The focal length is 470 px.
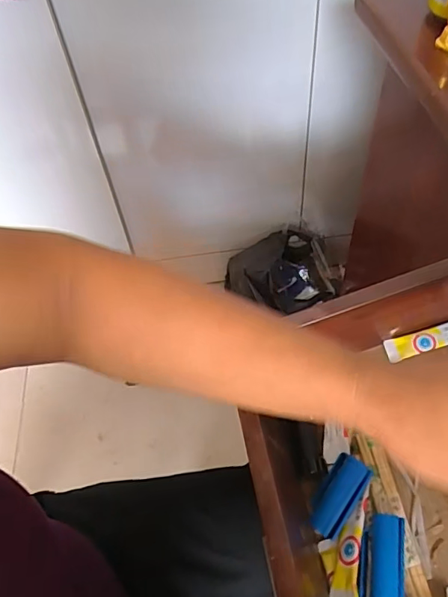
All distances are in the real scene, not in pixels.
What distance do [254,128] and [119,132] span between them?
1.515 feet

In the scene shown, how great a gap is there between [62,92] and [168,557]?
0.933 m

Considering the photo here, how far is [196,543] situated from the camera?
416 millimetres

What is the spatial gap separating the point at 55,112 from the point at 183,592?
1012 mm

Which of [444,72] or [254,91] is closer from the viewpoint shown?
[444,72]

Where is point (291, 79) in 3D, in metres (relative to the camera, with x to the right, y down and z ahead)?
(0.147, -0.463, 0.979)

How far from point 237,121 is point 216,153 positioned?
129 mm

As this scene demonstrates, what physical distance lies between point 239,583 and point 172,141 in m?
1.108

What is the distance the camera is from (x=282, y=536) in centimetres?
29.5

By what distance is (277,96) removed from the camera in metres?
1.023

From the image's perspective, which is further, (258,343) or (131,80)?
(131,80)

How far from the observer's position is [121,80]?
3.266 ft

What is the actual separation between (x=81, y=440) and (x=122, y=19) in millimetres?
761

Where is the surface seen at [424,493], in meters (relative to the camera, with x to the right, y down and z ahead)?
(0.169, 0.164, 0.378)

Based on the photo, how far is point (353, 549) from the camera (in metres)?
0.361

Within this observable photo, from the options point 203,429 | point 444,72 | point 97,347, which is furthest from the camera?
point 203,429

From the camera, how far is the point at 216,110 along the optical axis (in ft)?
3.595

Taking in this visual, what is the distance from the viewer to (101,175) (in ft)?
4.030

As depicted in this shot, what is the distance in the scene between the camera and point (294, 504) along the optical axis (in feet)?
1.373

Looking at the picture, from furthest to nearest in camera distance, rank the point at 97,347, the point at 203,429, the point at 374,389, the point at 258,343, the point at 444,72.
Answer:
the point at 203,429, the point at 444,72, the point at 97,347, the point at 258,343, the point at 374,389

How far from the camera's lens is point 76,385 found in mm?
991

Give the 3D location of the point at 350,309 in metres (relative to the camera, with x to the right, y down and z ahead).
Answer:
(0.111, 0.010, 0.398)

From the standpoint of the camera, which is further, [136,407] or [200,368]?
[136,407]
